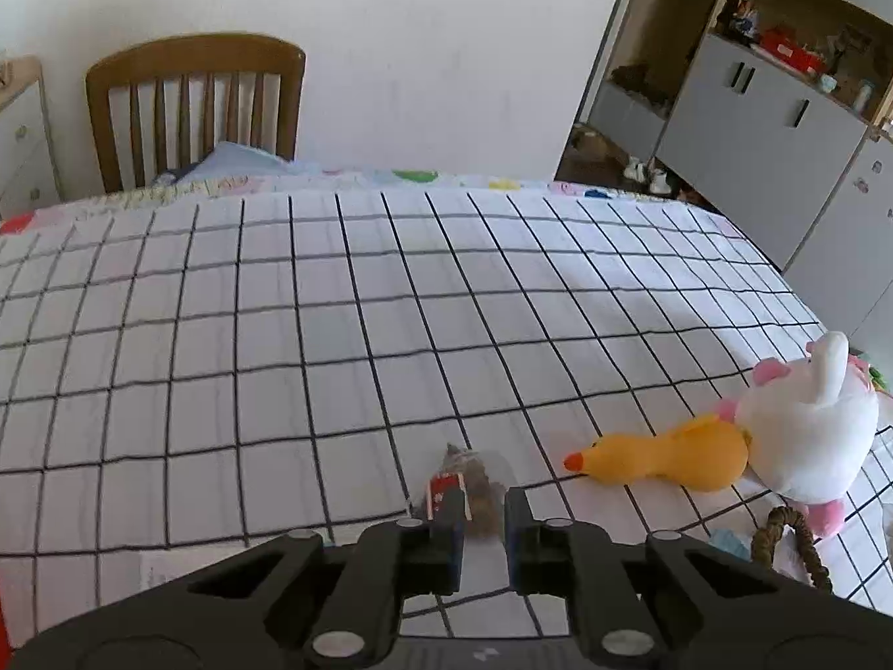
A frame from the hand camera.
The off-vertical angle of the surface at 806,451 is 18 deg.
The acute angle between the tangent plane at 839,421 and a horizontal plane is 49 deg.
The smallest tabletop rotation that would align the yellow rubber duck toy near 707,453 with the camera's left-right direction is 6 deg.
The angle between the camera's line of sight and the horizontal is 44 deg.
